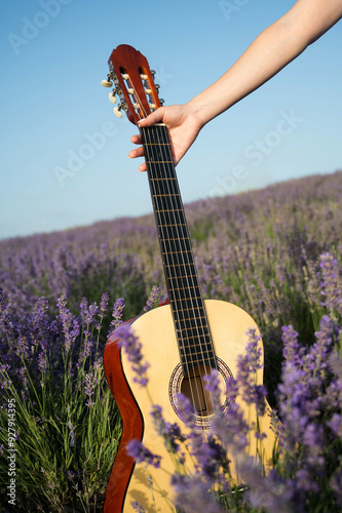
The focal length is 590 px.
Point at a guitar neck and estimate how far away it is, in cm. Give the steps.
Location: (177, 251)
Endpoints: (152, 126), (199, 364)
Size in the image = sqrt((199 - 152)^2 + (364 - 126)^2) = 243 px
Actual size: about 40.6 cm
Distance from the camera = focal length * actual size / size in the image = 590 * 40.6 / 243 = 98.6 cm
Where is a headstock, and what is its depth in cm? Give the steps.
Location: (131, 83)
Endpoints: (120, 44), (142, 118)
Size in the image = sqrt((142 - 120)^2 + (118 - 44)^2) = 77 px
Actual size: about 14.5 cm
Distance from the camera = focal length * actual size / size in the image = 590 * 14.5 / 77 = 111.1 cm
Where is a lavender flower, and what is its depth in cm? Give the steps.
Location: (134, 353)
Endpoints: (122, 325), (145, 386)
Size in the image = sqrt((145 - 122)^2 + (386 - 325)^2) = 65 px
Actual size: about 8.1 cm
Distance from the camera = focal length * actual size / size in the image = 590 * 8.1 / 65 = 73.5 cm
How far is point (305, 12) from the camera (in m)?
1.081
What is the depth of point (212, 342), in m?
0.931
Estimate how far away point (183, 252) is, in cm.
99.0
